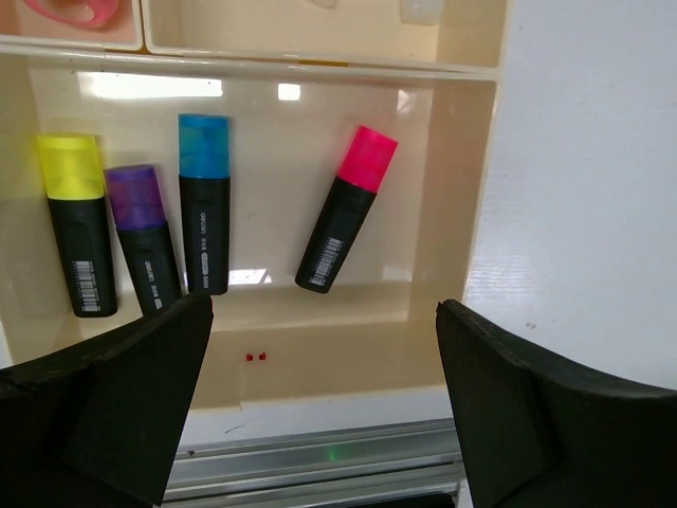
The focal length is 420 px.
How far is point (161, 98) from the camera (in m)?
0.221
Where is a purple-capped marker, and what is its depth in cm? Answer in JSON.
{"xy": [134, 196], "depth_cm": 22.1}
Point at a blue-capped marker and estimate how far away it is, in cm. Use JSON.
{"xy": [203, 132], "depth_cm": 21.7}
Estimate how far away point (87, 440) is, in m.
0.078
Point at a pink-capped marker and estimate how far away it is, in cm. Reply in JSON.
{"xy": [370, 153], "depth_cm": 23.7}
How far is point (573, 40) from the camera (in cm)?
25.7
